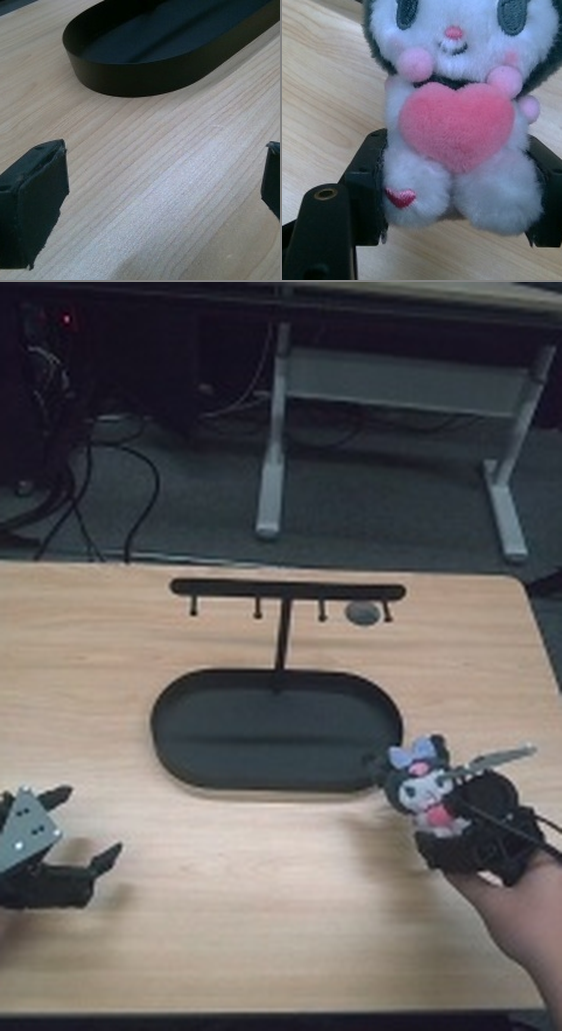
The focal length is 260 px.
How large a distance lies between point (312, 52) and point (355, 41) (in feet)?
0.100

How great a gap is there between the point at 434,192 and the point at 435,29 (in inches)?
1.74

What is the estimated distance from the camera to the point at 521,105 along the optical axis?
0.081 m

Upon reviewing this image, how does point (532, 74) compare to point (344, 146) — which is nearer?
point (532, 74)

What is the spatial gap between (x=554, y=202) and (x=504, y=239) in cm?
10.7

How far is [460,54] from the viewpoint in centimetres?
7.2

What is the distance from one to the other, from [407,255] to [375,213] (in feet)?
0.344

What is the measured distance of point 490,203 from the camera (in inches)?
2.69

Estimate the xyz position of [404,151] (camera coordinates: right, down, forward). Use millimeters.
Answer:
(-5, 3, 74)

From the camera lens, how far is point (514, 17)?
0.223 feet

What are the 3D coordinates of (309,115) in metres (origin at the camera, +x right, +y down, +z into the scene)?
(-0.076, -0.017, 0.177)

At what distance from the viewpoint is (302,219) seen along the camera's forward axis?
6.1cm

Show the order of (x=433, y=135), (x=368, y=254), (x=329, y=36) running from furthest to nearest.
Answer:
1. (x=329, y=36)
2. (x=368, y=254)
3. (x=433, y=135)

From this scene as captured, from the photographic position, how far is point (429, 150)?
0.069 metres

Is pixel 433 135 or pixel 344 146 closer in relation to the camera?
pixel 433 135

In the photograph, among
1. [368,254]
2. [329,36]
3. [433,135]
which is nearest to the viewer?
[433,135]

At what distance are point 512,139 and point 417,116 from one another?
0.028 m

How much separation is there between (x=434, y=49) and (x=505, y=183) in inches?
1.62

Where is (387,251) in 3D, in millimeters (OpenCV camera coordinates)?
(-21, 70, 165)

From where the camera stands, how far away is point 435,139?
6.8 cm

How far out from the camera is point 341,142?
0.571 ft

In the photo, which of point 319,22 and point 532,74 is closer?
point 532,74

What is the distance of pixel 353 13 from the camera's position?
18.9 centimetres
